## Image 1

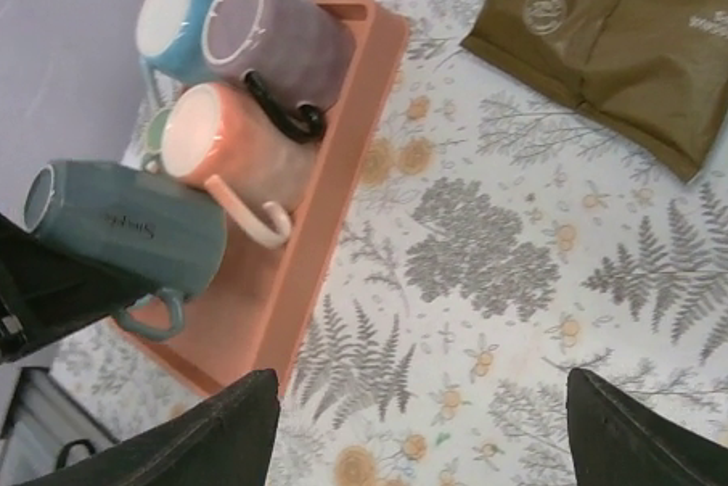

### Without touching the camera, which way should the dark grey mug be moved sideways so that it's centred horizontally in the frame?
right

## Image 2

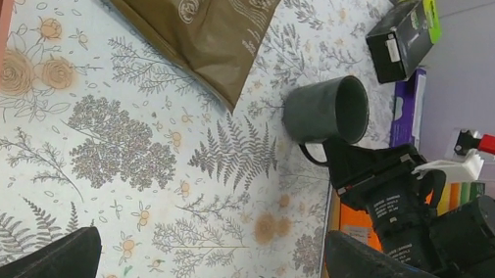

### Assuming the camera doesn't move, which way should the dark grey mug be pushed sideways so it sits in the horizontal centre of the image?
left

